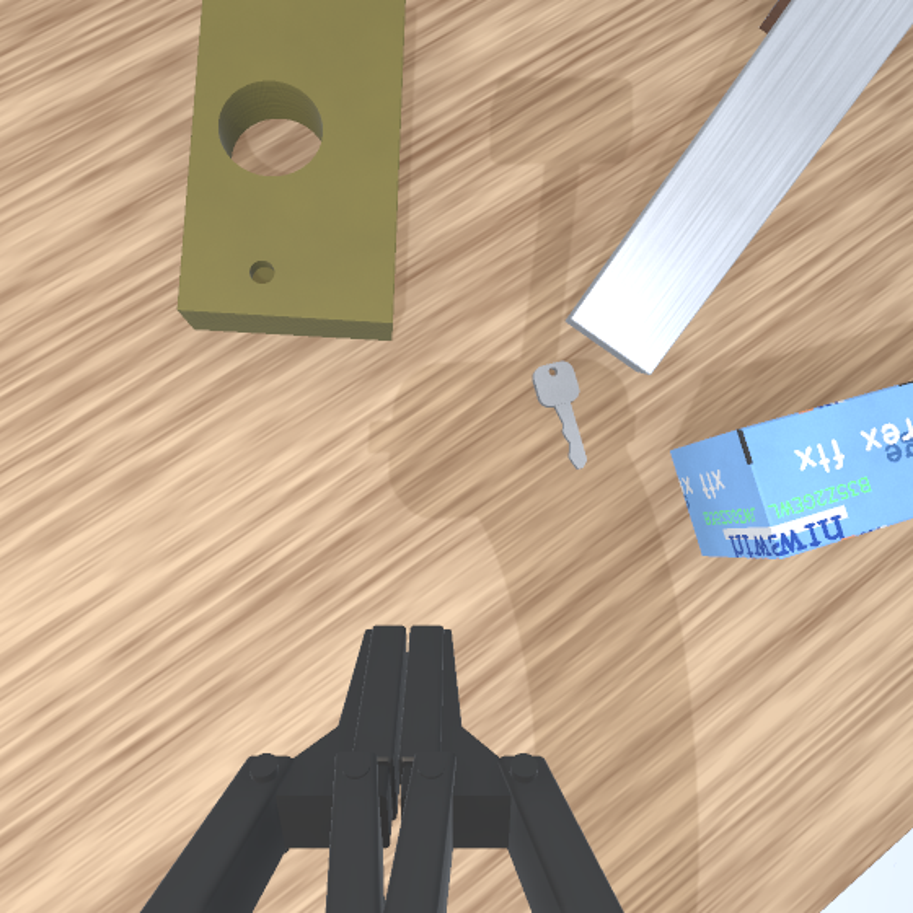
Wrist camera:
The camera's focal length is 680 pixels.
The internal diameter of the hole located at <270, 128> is 4.2 centimeters.
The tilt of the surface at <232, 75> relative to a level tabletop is 0°.
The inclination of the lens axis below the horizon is 80°.
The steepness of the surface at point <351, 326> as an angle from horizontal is 89°.
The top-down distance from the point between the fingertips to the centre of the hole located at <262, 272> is 14.2 centimeters.
